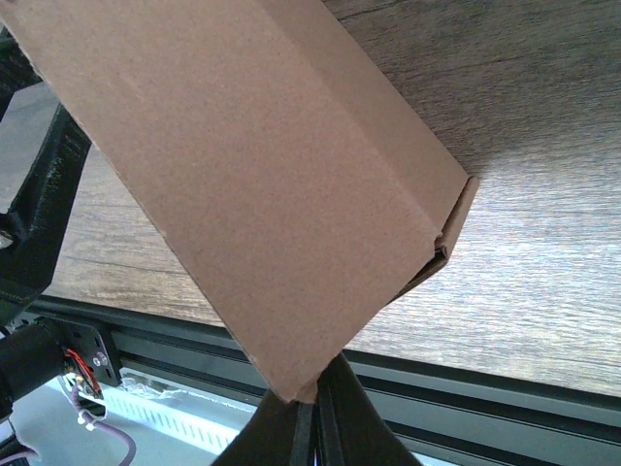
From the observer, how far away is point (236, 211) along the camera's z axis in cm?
7.7

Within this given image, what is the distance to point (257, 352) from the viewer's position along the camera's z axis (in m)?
0.072

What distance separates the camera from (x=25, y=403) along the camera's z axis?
568mm

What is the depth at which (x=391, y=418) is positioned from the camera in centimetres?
22.8

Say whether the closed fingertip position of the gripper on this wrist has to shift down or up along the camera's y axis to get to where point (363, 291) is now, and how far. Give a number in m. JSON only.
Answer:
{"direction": "up", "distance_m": 0.022}

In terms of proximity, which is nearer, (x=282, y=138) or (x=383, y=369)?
(x=282, y=138)

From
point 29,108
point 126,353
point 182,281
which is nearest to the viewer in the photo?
point 182,281

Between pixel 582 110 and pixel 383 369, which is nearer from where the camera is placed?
pixel 582 110

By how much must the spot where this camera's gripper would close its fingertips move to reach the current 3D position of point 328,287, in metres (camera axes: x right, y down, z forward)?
(0.003, -0.023, -0.016)

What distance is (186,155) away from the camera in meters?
0.078

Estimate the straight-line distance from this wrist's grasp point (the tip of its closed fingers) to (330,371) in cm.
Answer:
1.7

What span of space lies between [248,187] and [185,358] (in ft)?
0.912

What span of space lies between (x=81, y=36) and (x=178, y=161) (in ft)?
0.115

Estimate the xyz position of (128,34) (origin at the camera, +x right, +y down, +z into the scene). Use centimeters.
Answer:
(-4.0, -4.4, 8.2)

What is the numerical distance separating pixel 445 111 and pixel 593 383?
13.8 cm

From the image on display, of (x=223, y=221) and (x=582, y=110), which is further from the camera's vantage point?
(x=582, y=110)

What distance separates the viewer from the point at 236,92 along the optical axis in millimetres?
85

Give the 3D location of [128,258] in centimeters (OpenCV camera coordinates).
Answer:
(-14.8, 2.1, 31.1)

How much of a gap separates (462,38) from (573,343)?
0.139 meters

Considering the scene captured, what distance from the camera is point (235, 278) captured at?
0.074 metres

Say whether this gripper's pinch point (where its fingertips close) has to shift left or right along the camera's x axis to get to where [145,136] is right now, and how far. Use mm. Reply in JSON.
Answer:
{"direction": "left", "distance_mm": 35}

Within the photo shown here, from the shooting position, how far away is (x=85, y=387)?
398 mm

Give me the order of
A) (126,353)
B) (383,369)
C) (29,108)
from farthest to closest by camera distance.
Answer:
(126,353) > (29,108) > (383,369)

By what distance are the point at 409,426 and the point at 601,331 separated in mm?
118

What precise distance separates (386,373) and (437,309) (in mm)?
54

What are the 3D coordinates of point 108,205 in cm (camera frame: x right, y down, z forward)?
(-16.0, -2.2, 30.1)

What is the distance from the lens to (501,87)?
5.84 inches
